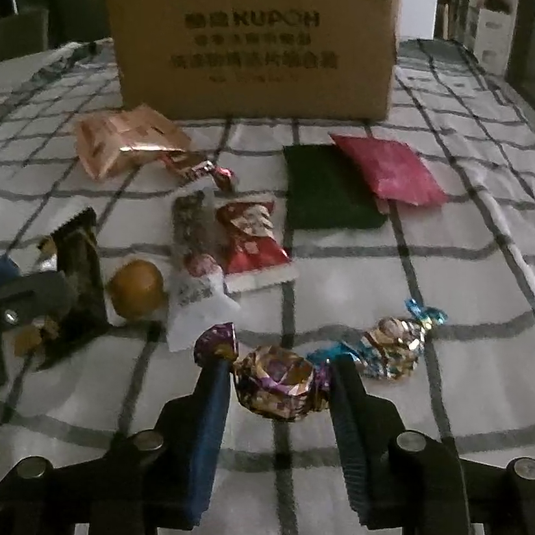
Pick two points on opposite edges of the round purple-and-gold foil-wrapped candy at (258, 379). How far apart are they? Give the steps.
True size ≈ 2.0 cm
Endpoints: (246, 408), (273, 346)
Apparent size = sqrt((273 - 246)^2 + (408 - 346)^2) = 68 px
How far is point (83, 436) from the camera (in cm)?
12.8
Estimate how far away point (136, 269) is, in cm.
17.5
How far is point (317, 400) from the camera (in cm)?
10.7
